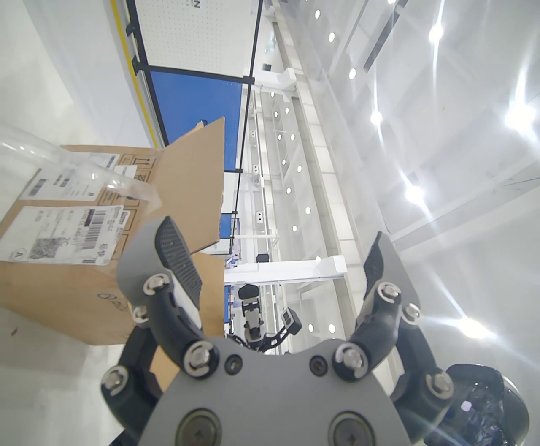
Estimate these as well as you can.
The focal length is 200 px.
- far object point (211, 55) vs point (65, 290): point (211, 55)
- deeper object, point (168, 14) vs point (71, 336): point (168, 14)
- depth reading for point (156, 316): 7.1 cm
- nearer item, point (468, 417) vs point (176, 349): point (176, 349)
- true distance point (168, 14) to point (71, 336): 237.3 cm
